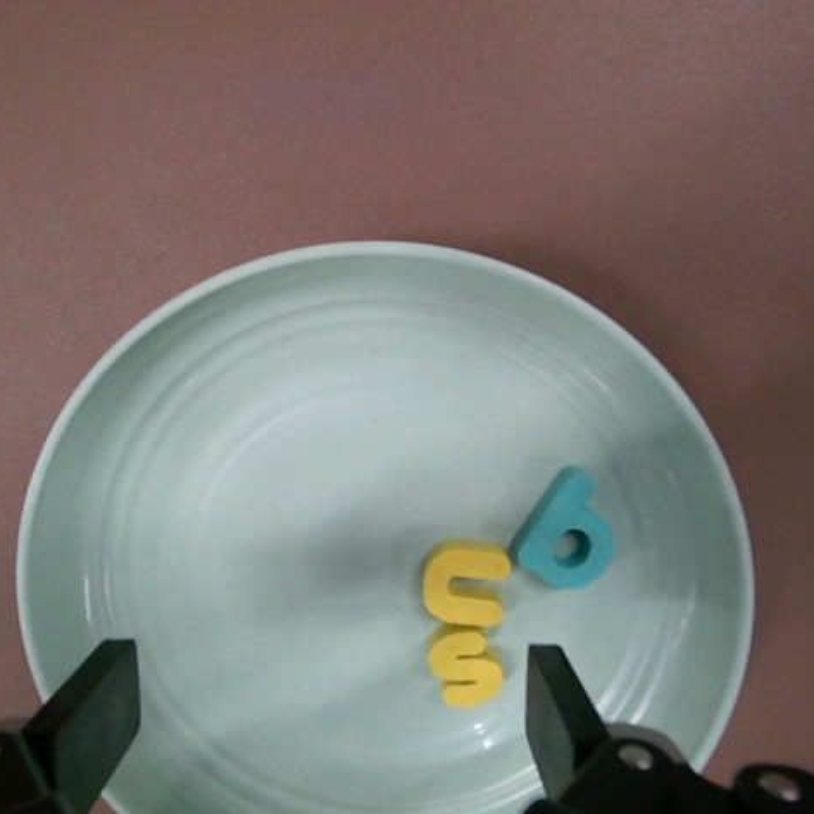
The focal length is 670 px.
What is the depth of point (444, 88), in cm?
17.7
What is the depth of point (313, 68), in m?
0.179
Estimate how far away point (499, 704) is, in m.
0.206
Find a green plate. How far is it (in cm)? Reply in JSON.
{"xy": [256, 500], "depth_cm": 19.9}
